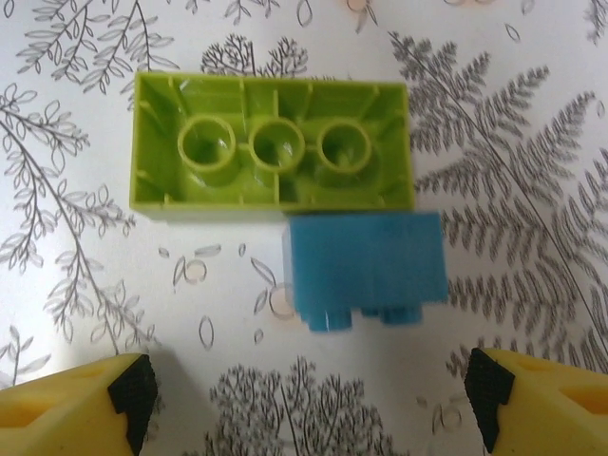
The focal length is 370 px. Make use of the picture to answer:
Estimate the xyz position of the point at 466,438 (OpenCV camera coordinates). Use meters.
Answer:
(0.045, 0.060, 0.104)

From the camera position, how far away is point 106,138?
4.02 inches

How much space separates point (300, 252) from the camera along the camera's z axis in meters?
0.073

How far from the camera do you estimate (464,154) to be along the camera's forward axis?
115 mm

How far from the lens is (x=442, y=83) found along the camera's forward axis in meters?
0.117

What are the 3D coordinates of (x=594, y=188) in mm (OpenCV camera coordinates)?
(93, -13, 119)

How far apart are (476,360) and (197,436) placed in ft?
0.241

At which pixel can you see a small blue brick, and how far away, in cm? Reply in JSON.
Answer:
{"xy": [366, 269], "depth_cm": 7.5}

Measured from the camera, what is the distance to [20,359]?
0.304 ft

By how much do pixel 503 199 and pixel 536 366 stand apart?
0.177 feet

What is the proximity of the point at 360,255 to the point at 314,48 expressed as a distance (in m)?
0.072

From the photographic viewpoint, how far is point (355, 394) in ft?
0.334

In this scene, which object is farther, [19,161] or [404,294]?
[19,161]

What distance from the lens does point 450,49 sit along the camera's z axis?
119mm

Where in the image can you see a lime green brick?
(271,157)

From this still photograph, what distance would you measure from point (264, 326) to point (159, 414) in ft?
0.114

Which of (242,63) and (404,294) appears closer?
(404,294)

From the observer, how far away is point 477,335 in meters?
0.108
